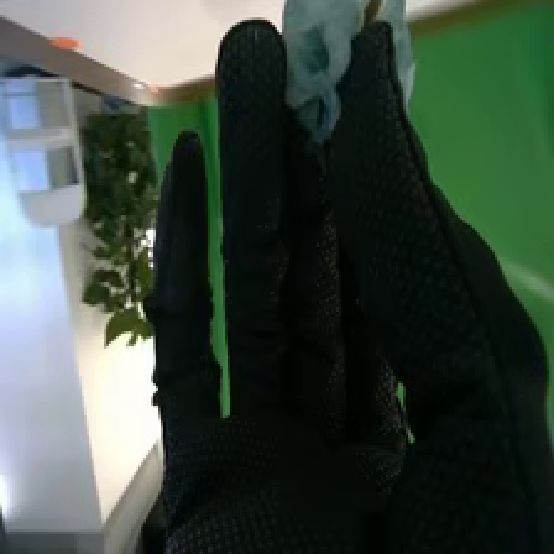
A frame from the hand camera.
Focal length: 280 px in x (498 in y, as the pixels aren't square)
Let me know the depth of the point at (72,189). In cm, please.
221 centimetres

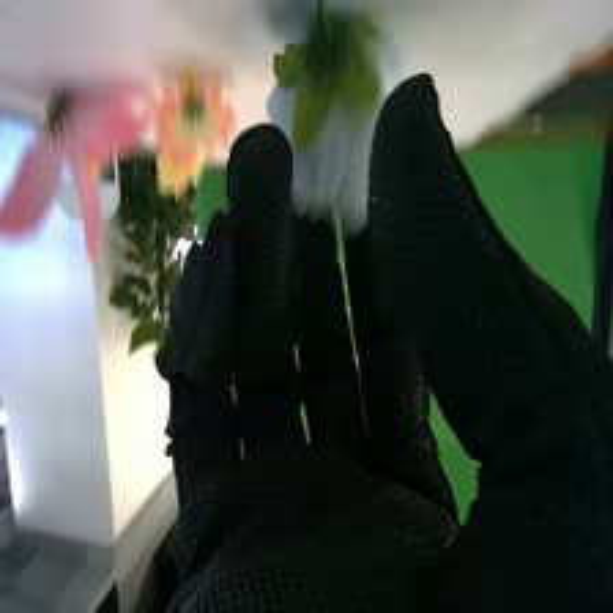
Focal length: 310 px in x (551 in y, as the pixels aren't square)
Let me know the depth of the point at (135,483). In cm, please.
307 centimetres

